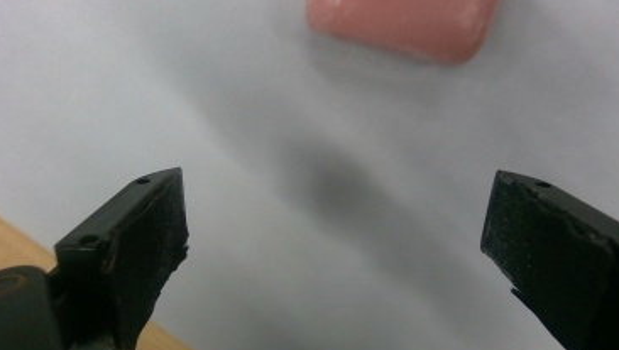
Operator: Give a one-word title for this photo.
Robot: Gripper
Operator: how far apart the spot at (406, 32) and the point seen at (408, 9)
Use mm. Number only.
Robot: 6
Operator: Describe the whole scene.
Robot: Two black gripper jaws reach in from the left and right over a plain whitish surface with soft grey shadows. A pinkish-red object with rounded corners is partly visible at the top edge. A strip of tan, wood-like surface shows at the lower left.
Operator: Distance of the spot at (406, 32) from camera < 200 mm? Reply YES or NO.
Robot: YES
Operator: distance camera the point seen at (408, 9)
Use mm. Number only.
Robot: 101
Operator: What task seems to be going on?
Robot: The robot may be about to pick something up, as its jaws are open and empty over a pale surface.
